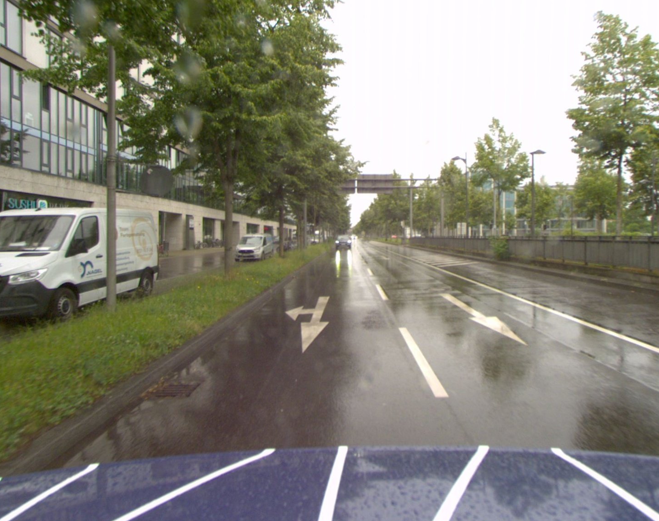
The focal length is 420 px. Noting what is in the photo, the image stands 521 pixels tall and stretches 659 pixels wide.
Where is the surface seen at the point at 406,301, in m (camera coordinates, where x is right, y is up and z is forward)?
(1.87, -0.96, 10.03)

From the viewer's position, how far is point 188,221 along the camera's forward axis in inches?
1656

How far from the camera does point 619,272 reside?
1140cm

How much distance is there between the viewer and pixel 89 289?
28.5ft

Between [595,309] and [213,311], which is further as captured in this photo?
[595,309]

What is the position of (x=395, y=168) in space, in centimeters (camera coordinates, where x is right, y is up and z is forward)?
(996, 1378, 6095)

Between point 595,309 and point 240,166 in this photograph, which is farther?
point 240,166

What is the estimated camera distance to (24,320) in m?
7.10

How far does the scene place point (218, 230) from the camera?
5375cm

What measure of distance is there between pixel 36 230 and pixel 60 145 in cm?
1861

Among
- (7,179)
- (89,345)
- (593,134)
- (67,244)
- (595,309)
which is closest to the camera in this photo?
(89,345)

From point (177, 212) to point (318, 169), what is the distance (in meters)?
23.6

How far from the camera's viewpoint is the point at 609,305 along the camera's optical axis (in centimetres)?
1205

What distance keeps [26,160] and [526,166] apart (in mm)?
27848

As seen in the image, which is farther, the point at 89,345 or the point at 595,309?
the point at 595,309

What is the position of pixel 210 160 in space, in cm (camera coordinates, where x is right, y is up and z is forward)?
(-372, 316, 1315)

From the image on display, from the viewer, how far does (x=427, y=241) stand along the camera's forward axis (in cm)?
4097

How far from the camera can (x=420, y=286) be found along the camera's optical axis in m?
12.7

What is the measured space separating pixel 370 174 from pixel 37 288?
32.3 metres

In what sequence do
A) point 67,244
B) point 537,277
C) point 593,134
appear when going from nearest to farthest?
point 67,244
point 593,134
point 537,277

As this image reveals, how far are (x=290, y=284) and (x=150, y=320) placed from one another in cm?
729

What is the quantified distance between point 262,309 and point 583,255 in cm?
1044

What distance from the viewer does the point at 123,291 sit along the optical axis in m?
9.96
